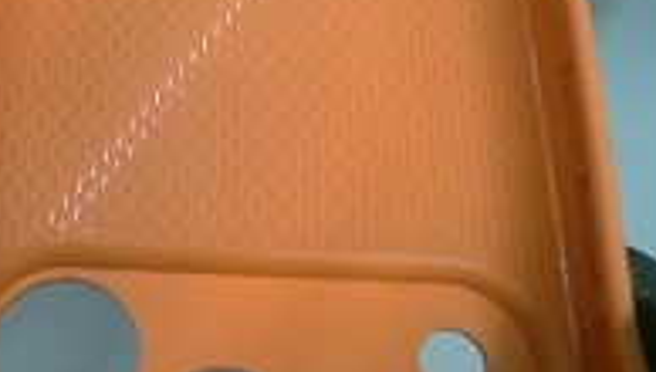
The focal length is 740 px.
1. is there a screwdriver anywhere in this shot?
No, none in view
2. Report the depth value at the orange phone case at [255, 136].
8.3 cm
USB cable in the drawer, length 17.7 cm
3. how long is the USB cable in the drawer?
17.7 cm
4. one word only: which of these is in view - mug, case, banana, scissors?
Case
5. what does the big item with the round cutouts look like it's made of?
Plastic or silicone, by the look
